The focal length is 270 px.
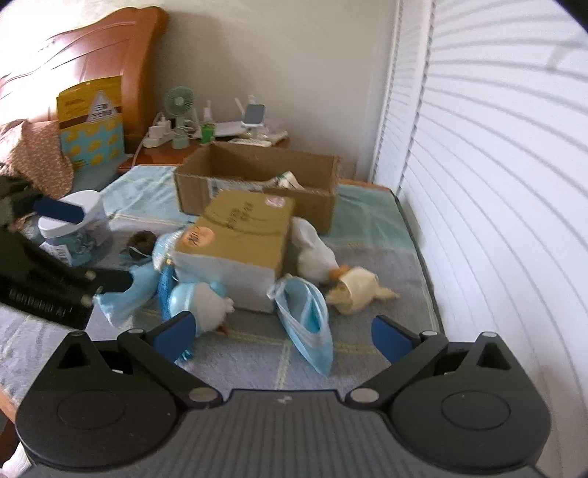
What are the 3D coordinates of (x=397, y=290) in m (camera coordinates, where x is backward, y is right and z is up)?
(-0.280, 0.123, -0.041)

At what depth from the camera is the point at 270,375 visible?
205 millimetres

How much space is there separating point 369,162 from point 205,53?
2.532 feet

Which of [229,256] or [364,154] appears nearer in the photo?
[229,256]

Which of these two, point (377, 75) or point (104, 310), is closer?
point (104, 310)

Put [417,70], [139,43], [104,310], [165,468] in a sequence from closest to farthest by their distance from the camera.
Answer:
1. [165,468]
2. [104,310]
3. [417,70]
4. [139,43]

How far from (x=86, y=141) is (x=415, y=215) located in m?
0.982

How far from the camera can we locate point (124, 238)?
339 millimetres

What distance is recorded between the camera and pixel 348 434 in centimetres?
4.2

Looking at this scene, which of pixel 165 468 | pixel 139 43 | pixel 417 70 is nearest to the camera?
pixel 165 468

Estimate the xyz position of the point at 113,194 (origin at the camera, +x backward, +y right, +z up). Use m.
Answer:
(-0.442, -0.326, 0.111)

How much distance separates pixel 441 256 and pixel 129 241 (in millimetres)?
390

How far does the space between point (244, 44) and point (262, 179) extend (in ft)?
2.370

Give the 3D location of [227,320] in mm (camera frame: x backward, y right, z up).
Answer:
(-247, -53, -63)

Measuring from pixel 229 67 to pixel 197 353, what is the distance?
101.2 centimetres

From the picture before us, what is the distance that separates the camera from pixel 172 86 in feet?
2.935

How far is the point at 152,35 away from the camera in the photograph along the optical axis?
671mm

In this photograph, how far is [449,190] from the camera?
0.944 ft

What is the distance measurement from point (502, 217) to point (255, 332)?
24.3 cm

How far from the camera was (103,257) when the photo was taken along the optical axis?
305mm

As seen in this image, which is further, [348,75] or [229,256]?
[348,75]

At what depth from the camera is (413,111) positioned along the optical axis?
410 mm

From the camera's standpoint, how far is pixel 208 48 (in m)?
0.798
